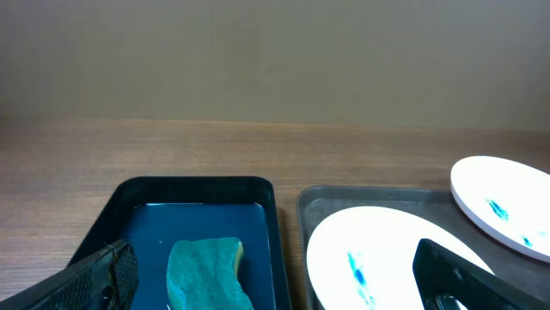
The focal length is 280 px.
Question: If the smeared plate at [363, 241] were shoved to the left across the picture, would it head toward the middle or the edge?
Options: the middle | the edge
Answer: the middle

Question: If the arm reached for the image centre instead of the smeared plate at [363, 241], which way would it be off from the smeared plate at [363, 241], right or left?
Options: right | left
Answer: left

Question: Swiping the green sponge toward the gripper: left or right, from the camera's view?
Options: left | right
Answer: right

